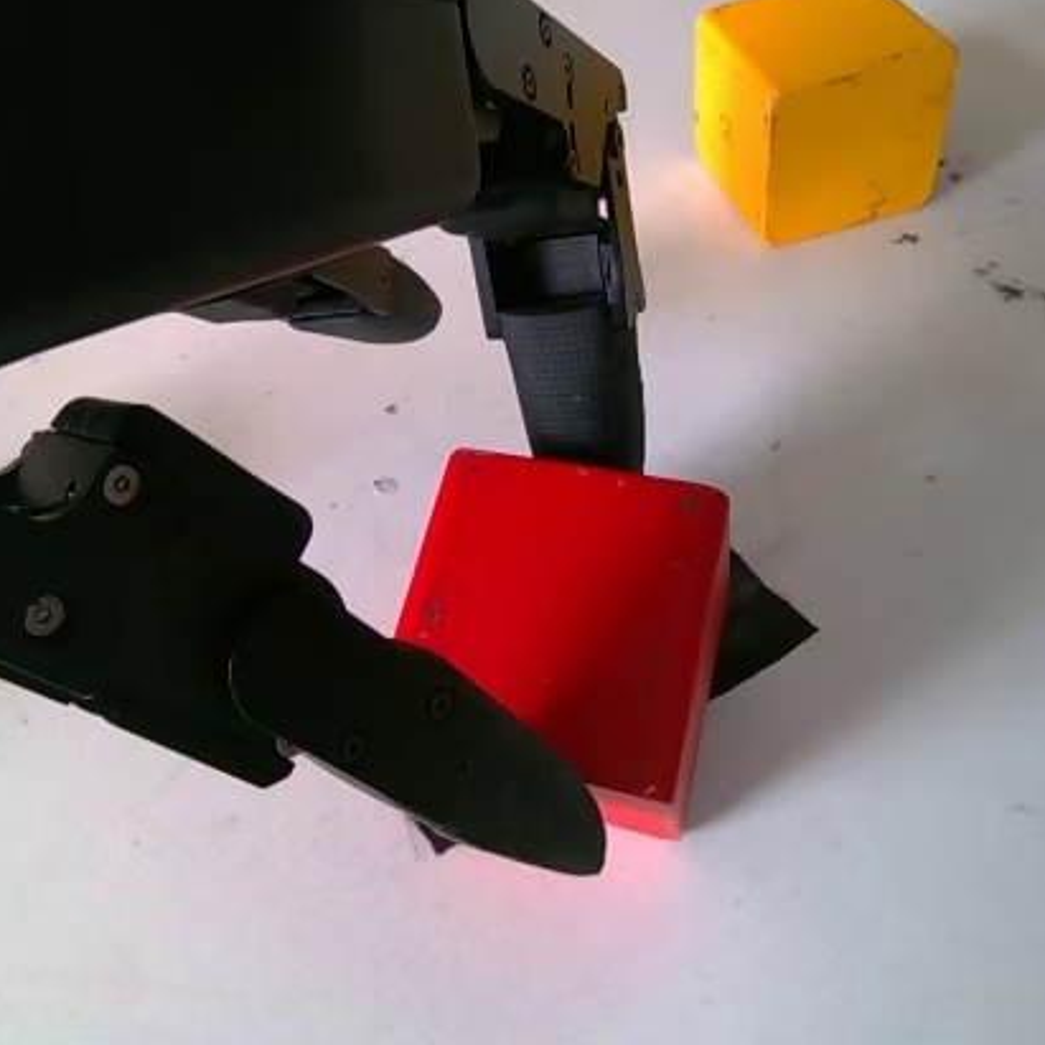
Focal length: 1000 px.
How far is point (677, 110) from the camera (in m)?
0.266
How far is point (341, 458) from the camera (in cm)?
22.6
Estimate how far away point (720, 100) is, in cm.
22.4
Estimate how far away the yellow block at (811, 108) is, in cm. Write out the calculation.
True span ≈ 5.6 cm
Edge pixels: (698, 140), (957, 67)
Apparent span = √((957 − 698)² + (140 − 67)²) = 269 px
Depth = focal length × true span / apparent span = 1000 × 5.6 / 269 = 20.8 cm
